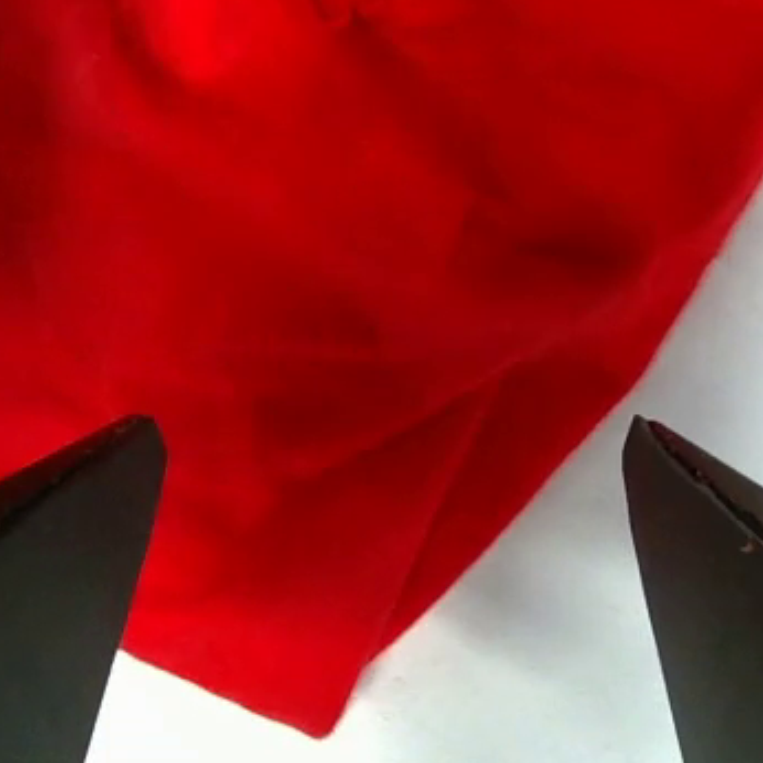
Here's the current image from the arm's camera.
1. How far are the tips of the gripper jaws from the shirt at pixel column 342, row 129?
2.6 inches
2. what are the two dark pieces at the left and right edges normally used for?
Gripping and holding objects
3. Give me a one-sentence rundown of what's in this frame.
A wrinkled red piece of fabric lies on a plain white surface, with two dark gripper fingers reaching in from the left and right edges.
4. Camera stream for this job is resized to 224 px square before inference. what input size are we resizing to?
Frames are resized to 224 px square.
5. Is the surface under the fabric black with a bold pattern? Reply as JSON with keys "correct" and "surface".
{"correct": false, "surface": "plain white"}
